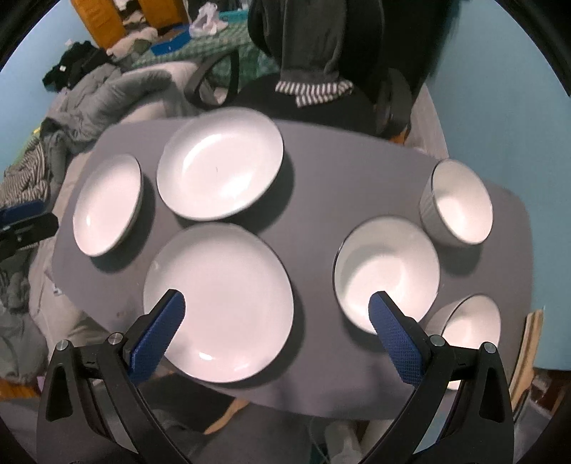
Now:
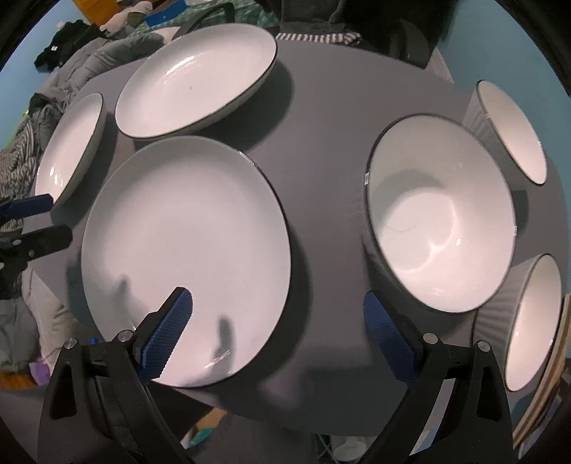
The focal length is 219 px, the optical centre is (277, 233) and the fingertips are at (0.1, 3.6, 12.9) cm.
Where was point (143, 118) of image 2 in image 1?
[181, 194]
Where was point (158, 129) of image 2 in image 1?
[195, 208]
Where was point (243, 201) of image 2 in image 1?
[263, 271]
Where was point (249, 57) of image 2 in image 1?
[260, 147]
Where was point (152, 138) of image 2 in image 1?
[196, 217]
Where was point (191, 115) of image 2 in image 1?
[220, 196]
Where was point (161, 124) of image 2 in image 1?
[196, 202]
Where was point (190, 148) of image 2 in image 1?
[226, 231]
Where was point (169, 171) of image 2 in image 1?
[208, 247]
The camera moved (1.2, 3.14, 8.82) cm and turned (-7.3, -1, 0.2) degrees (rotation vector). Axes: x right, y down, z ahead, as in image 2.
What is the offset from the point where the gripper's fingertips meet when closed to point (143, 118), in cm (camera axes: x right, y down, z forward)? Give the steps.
In image 1: (181, 194)
Lens distortion: too large to triangulate
Depth by eye ≈ 17.5 cm
Right of the camera ≈ -14.0 cm
Down from the camera ≈ -12.0 cm
From the fingertips = (right, down, depth) - fingertips = (-14.0, -12.0, 17.5) - (0.1, 3.6, 12.9) = (-14.1, -15.6, 4.6) cm
Would the fingertips close on that exact spot? no
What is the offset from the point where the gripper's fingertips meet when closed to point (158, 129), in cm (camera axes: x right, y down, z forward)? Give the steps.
In image 1: (195, 208)
Lens distortion: too large to triangulate
Depth by eye ≈ 16.8 cm
Right of the camera ≈ -11.2 cm
Down from the camera ≈ -9.9 cm
From the fingertips = (right, down, depth) - fingertips = (-11.2, -9.9, 16.8) - (0.1, 3.6, 12.9) = (-11.3, -13.5, 3.9) cm
Would the fingertips close on that exact spot? no
